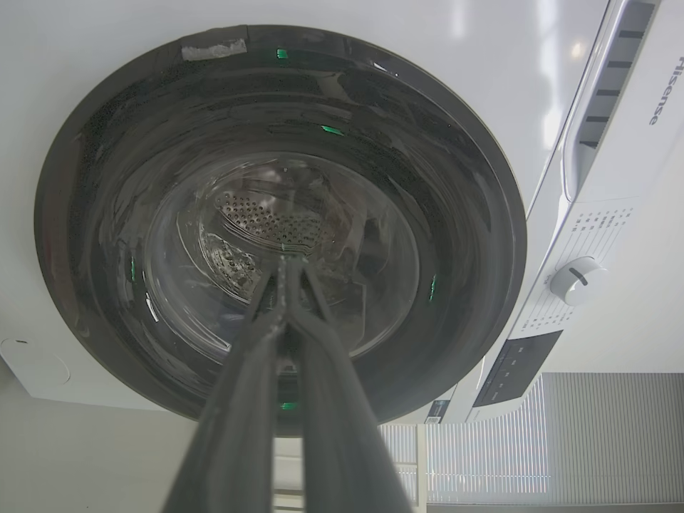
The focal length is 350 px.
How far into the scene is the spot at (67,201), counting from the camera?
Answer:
Close to 295 mm.
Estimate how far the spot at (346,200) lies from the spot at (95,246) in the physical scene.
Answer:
About 265 mm apart.
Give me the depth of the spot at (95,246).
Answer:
The camera is 326 mm from the spot at (95,246).
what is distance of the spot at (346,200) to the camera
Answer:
It's 377 mm away.
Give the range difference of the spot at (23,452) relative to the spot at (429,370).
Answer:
Looks like 112 mm.
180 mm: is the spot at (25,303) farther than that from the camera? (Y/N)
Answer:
Y
